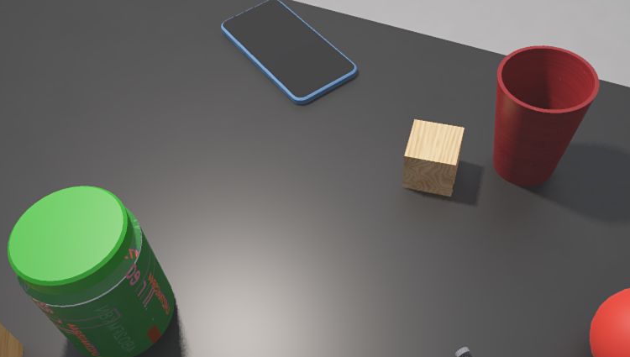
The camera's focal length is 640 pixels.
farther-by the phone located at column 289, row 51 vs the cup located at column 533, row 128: 17.7 cm.
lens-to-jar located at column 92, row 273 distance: 36.9 cm.
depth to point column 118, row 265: 38.3 cm.
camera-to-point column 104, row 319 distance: 39.9 cm.
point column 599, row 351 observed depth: 39.2 cm.
